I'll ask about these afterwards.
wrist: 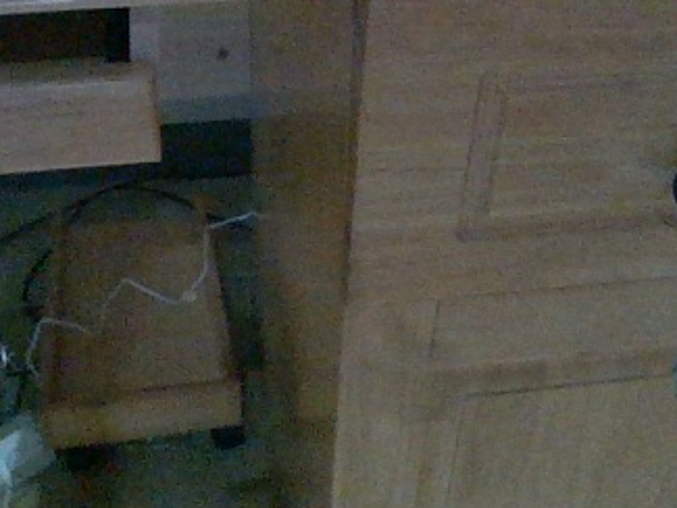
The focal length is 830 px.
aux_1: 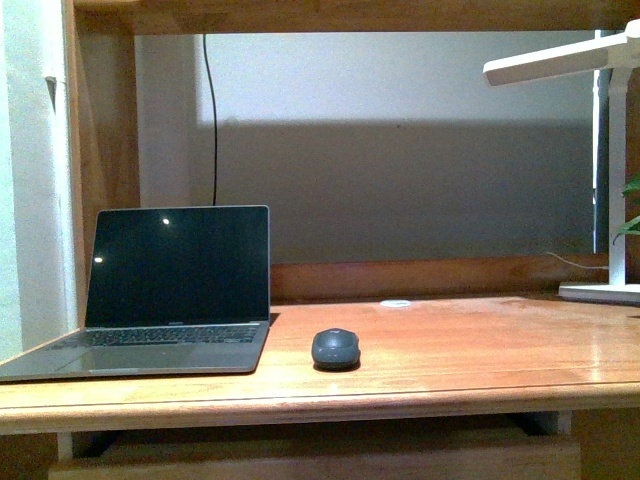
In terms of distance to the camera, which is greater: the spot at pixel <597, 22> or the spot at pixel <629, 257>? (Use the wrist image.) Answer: The spot at pixel <629, 257>
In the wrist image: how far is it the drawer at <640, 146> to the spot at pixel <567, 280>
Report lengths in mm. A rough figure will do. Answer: 99mm
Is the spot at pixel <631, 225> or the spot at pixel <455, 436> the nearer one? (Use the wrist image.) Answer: The spot at pixel <631, 225>
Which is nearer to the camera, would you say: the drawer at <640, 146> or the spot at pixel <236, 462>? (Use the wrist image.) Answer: The drawer at <640, 146>
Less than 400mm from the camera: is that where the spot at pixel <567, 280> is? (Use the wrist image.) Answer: No
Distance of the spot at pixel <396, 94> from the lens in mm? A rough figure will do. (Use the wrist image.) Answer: 422mm
